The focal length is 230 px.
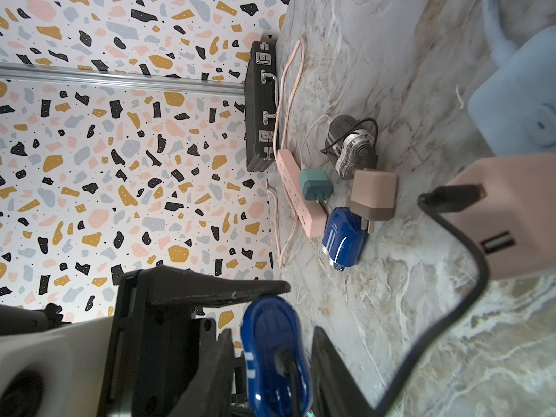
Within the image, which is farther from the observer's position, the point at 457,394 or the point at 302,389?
the point at 457,394

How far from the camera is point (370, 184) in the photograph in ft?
0.749

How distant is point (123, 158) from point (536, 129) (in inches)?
35.71

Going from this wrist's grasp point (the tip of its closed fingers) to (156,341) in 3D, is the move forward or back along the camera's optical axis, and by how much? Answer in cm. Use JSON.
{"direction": "forward", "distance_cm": 3.7}

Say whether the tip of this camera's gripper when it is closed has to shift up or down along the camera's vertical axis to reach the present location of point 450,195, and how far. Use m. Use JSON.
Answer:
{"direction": "up", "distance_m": 0.055}

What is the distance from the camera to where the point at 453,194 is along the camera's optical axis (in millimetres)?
90

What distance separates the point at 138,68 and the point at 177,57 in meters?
0.143

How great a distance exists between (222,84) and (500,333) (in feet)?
2.938

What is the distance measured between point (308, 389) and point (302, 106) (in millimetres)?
440

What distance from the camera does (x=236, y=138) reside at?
0.848 metres

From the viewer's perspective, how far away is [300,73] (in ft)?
1.493

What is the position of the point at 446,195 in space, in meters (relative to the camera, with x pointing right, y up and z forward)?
(0.064, 0.005, 0.090)

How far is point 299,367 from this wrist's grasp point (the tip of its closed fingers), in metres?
0.022

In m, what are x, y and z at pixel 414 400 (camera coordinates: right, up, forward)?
(0.125, -0.164, 0.219)

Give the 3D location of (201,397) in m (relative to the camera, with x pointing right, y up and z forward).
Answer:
(-0.021, -0.047, 0.062)

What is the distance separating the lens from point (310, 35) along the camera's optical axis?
16.18 inches

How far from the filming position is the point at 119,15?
1.850 feet

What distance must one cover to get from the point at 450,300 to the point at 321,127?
281 mm

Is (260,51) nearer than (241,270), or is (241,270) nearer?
(260,51)

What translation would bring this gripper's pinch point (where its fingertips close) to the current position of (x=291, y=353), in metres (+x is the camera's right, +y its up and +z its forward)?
(0.008, -0.011, 0.011)

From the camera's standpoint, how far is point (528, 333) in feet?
0.453

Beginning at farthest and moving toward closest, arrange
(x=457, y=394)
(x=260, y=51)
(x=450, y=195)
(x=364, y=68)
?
(x=260, y=51), (x=364, y=68), (x=457, y=394), (x=450, y=195)

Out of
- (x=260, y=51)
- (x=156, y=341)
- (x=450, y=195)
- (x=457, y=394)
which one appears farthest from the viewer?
(x=260, y=51)

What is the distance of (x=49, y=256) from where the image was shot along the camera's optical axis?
0.683 meters

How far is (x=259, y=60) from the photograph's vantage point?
2.018 feet

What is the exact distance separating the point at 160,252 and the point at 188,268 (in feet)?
0.340

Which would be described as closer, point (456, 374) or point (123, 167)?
point (456, 374)
